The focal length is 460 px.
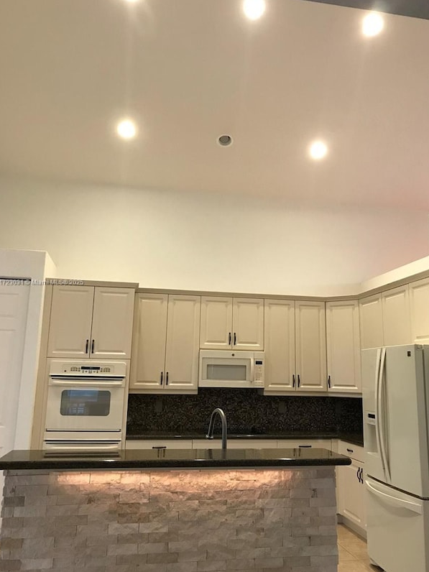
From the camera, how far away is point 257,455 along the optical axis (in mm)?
2314

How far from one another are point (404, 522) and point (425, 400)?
88 cm

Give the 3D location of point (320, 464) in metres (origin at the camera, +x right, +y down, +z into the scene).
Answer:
(0.53, 0.89, 2.30)

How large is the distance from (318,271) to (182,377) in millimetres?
2044

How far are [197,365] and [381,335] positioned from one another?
1.87 metres

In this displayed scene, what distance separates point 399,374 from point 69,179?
151 inches

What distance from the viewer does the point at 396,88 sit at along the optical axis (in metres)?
3.53

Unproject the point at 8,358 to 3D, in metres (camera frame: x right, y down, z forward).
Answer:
(-1.85, 0.65, 4.18)

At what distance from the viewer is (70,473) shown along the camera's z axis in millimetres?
2157

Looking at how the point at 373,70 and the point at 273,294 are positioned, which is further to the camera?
the point at 273,294

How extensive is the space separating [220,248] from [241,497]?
11.1 ft

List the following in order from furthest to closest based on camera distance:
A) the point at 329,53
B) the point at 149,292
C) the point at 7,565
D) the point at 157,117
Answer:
the point at 149,292 → the point at 157,117 → the point at 329,53 → the point at 7,565

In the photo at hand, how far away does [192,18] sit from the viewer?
118 inches

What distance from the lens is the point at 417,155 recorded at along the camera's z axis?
4.40 m

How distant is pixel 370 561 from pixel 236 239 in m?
3.35

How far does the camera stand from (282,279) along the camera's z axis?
5.37 m

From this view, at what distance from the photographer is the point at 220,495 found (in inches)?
88.8

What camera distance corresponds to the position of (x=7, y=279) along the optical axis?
168 inches

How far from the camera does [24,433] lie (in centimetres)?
407

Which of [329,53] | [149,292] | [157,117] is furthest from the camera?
[149,292]

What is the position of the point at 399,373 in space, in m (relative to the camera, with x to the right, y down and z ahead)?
(1.38, 0.65, 3.43)

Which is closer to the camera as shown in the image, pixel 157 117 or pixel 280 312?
pixel 157 117
